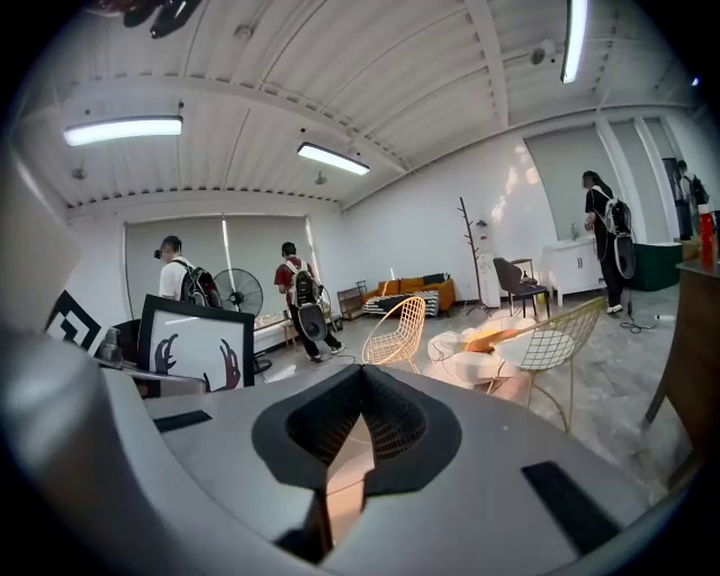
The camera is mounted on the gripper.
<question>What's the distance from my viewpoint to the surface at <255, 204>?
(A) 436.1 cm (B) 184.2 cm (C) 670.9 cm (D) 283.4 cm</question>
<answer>D</answer>
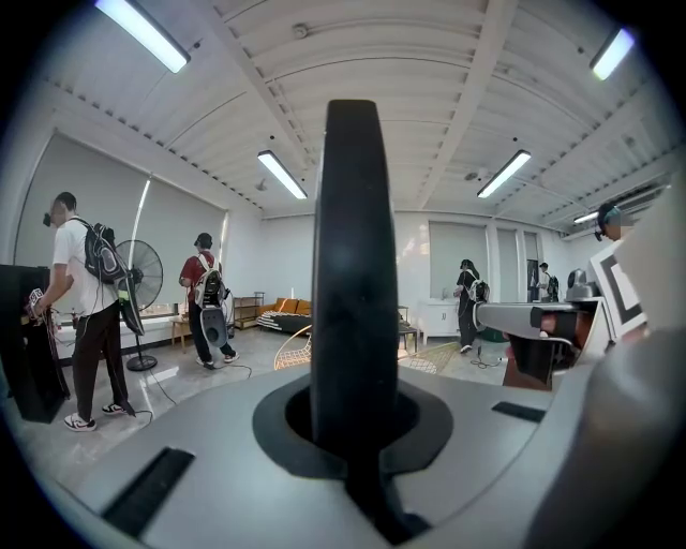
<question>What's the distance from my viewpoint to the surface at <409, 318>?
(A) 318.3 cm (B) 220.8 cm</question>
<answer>A</answer>
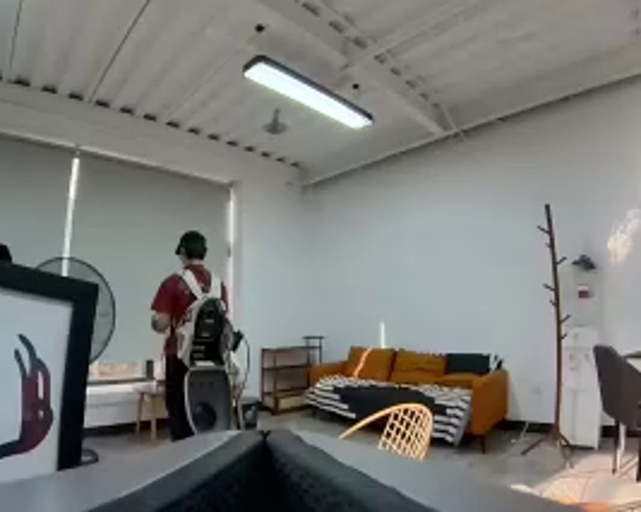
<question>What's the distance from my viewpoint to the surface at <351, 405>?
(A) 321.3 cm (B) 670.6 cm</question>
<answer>A</answer>
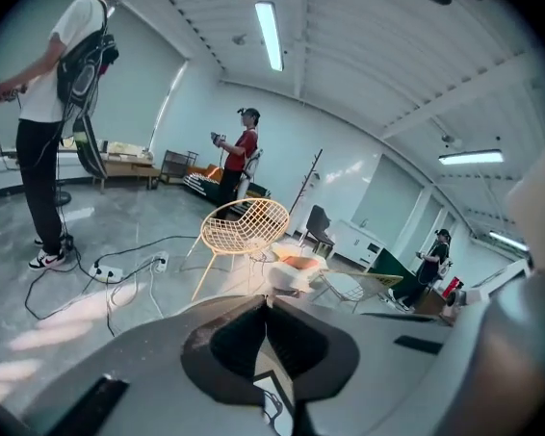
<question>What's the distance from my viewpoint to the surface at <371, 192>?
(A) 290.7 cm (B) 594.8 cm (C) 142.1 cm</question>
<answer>A</answer>
